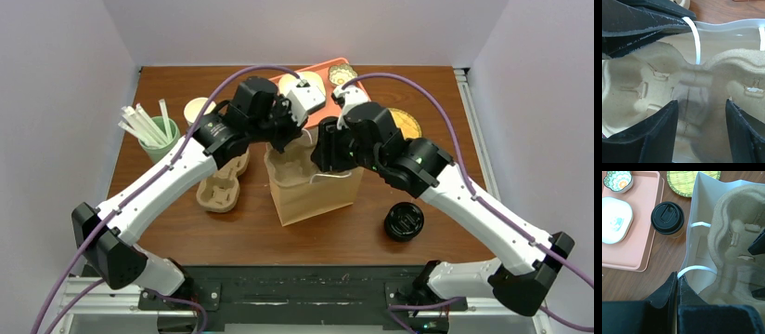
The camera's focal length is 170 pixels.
viewer distance to the surface at (756, 111) (cm) = 15
the surface at (630, 48) compared to the surface at (664, 117), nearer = surface at (664, 117)
the surface at (664, 117) ↔ the surface at (659, 77) distance (cm) = 7
proximity winner the surface at (635, 33) vs the surface at (716, 60) = surface at (635, 33)
the surface at (659, 77) depth (from camera) (cm) = 17
the surface at (656, 37) distance from lens (cm) = 16
real distance the surface at (635, 33) to the surface at (756, 111) (cm) = 12
